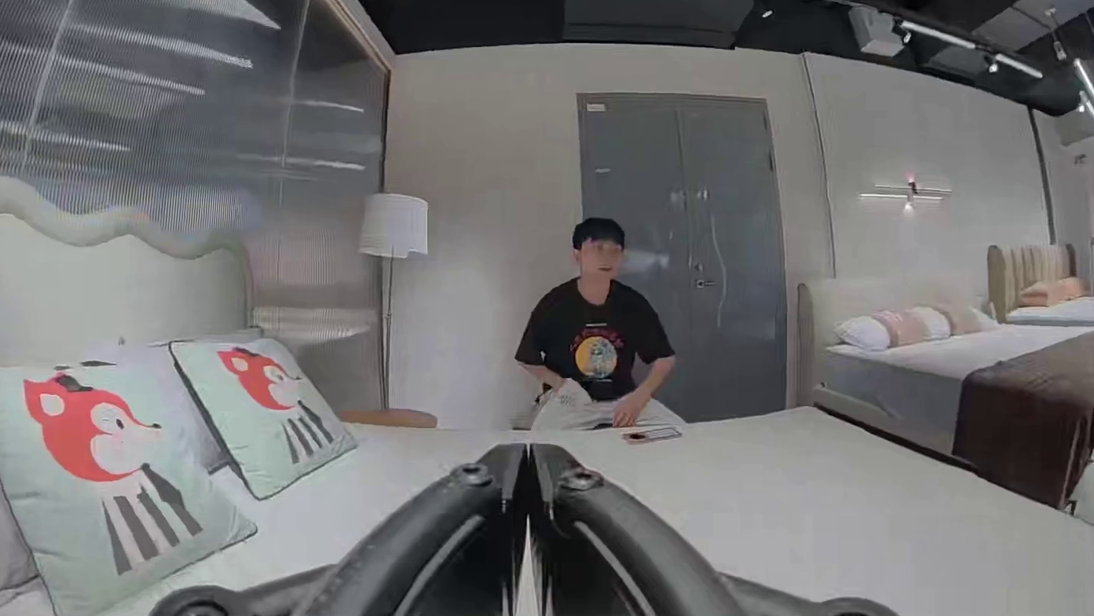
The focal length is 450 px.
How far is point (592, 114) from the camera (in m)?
2.993
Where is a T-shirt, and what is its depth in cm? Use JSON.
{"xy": [592, 343], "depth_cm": 164.8}
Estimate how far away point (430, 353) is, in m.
2.807
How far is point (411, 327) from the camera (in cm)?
282.4
